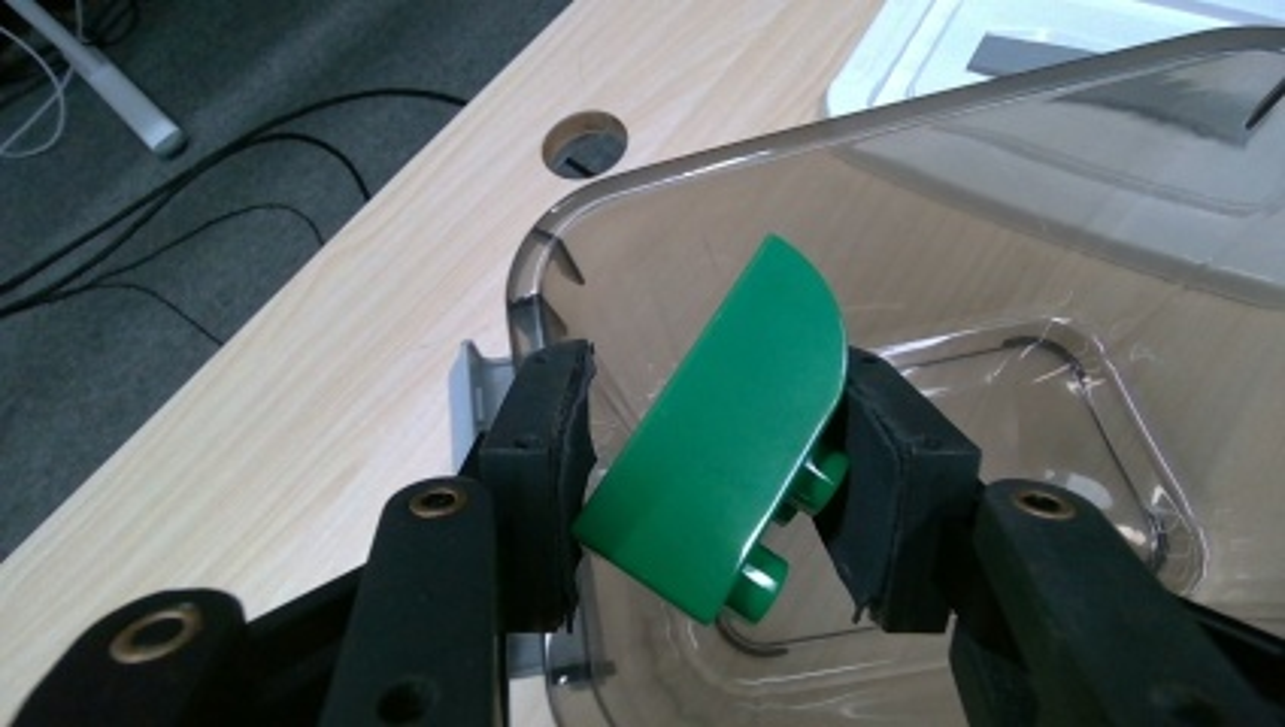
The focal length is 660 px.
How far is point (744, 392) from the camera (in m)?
0.09
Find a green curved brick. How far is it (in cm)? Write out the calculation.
Position in the image: (725, 461)
Endpoints: (656, 588), (839, 313)
Size in the image = sqrt((839 - 656)**2 + (588 - 313)**2) = 330 px
True size ~ 4.6 cm
Depth = focal length * true size / size in the image = 660 * 4.6 / 330 = 9.2 cm
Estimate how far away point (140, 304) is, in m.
1.22
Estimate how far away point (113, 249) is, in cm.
128.7
